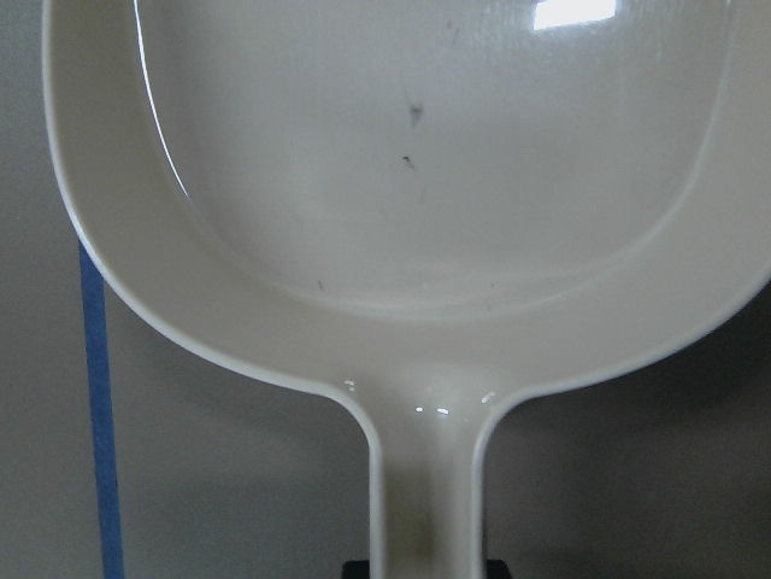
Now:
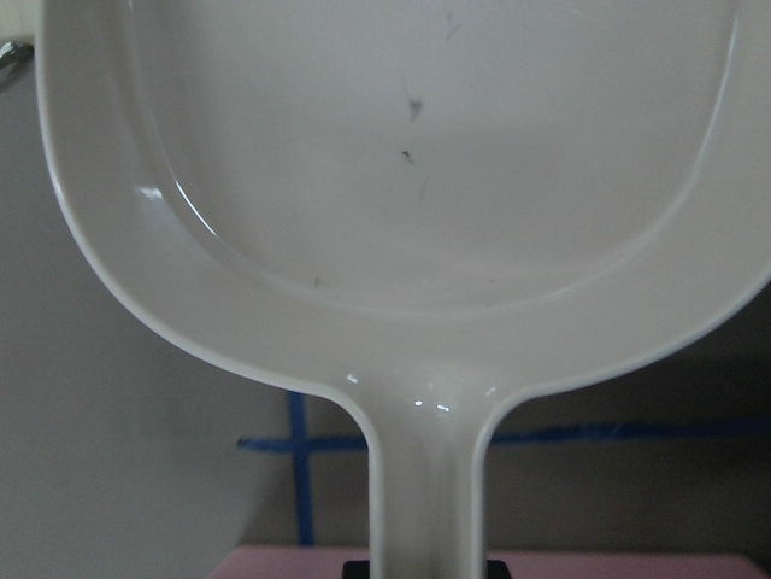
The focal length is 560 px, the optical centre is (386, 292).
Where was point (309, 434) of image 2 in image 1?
out of view
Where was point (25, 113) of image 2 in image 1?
out of view
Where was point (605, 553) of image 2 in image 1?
out of view
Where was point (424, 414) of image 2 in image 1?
moved
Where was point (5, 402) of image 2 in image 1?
out of view
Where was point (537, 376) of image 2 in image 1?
moved
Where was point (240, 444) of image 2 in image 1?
out of view
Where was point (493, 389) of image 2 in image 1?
moved
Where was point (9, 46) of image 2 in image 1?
out of view
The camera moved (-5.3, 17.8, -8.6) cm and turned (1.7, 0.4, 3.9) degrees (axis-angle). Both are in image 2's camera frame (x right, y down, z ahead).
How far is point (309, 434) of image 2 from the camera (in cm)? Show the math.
Same point in image 1: out of view, so can't triangulate
Depth by eye ≈ 33.5 cm
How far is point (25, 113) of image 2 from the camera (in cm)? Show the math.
Same point in image 1: out of view, so can't triangulate
Depth by eye ≈ 34.4 cm
